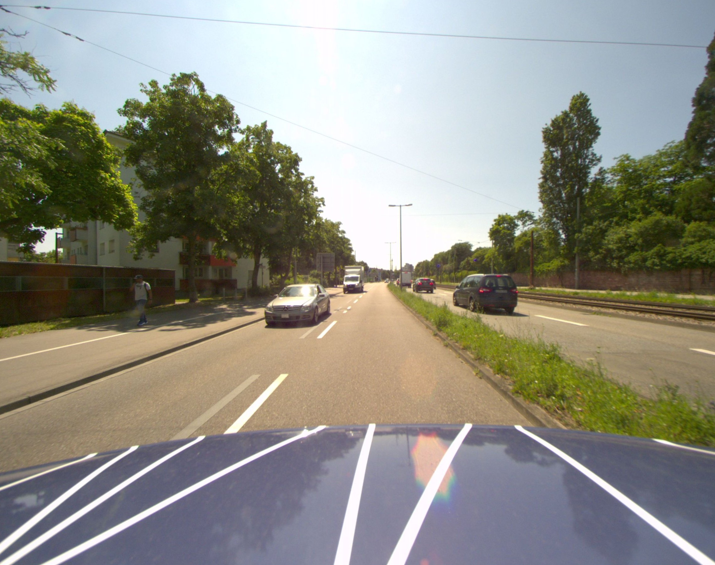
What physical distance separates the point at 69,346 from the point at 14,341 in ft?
6.22

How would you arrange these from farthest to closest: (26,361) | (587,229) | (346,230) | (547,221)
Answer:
(346,230), (547,221), (587,229), (26,361)

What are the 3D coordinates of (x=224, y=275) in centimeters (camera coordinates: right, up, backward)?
(-1543, 85, -3414)

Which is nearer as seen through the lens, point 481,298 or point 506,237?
point 481,298

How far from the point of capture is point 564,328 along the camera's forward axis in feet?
30.5

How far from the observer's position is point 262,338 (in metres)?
8.53

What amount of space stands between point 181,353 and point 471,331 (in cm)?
730

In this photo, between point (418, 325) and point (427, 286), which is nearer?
point (418, 325)

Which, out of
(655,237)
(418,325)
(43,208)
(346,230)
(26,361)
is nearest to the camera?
(26,361)

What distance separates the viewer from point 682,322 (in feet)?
31.4

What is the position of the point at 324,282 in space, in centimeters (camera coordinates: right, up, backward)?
(-566, -11, -5058)

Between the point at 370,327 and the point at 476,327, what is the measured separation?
3.68 metres

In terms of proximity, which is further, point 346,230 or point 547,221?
point 346,230

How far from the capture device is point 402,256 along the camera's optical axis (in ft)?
90.5

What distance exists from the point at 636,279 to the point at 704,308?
12.3m

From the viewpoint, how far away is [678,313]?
486 inches

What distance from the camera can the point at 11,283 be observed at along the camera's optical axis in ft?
35.1

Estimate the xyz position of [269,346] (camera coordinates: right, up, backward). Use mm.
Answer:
(-2230, -1651, -7438)

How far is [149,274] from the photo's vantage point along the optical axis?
16.7 meters

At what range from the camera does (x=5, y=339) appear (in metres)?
8.02

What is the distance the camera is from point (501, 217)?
1976 inches

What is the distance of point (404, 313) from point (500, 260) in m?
46.0

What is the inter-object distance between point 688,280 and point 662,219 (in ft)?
17.8
